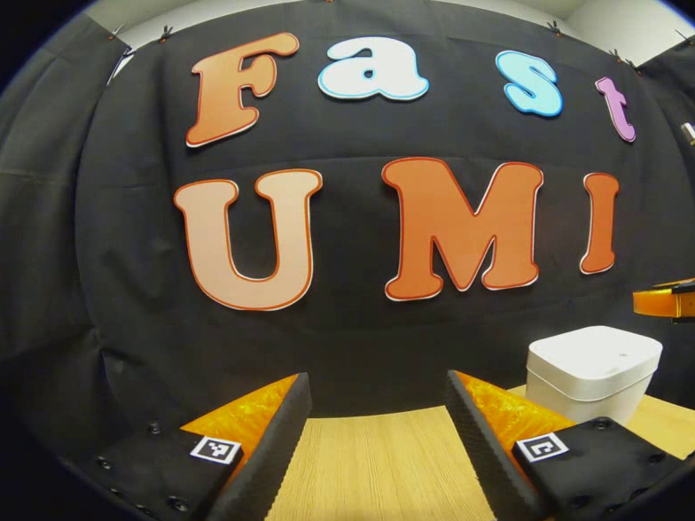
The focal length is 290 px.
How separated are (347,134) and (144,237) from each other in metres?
0.477

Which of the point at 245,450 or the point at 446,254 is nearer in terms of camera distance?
the point at 245,450

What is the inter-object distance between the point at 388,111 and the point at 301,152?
18.3 cm

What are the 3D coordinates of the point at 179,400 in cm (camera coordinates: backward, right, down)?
(-49.8, -40.0, 36.5)

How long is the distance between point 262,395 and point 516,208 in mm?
541

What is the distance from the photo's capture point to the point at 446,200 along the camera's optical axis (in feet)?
1.536

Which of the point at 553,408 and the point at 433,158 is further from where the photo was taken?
the point at 433,158

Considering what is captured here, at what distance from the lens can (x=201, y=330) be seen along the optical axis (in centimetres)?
51.8

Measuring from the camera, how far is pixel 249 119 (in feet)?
1.518

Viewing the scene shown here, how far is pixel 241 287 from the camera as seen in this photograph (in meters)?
0.505

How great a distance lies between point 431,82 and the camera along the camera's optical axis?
17.26 inches

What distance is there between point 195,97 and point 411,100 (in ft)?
1.527

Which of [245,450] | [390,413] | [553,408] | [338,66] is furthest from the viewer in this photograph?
[390,413]

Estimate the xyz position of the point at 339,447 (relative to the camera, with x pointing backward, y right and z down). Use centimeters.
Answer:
(-45.0, -2.9, 42.4)

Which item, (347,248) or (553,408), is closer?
(553,408)

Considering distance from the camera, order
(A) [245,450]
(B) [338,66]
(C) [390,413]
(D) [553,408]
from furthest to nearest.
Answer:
(C) [390,413]
(B) [338,66]
(D) [553,408]
(A) [245,450]

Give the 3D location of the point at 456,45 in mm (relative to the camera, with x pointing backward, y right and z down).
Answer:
(-413, 222, -537)

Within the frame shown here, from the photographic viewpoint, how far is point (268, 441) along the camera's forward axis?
3.03 inches

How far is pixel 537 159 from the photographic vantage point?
0.454 m

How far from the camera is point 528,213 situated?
0.471 metres

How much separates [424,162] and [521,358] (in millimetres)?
531

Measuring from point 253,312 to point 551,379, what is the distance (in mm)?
519

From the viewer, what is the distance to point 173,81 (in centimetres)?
45.1
